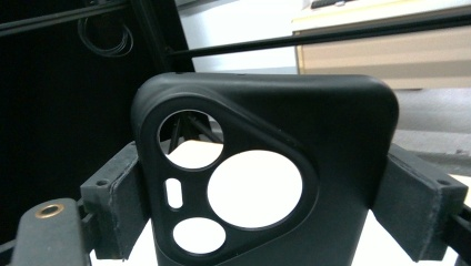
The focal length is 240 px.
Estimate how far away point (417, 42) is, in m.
1.07
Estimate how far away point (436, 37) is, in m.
1.03
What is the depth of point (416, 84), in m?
1.17
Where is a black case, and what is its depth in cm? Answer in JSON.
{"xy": [319, 119], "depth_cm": 7.0}
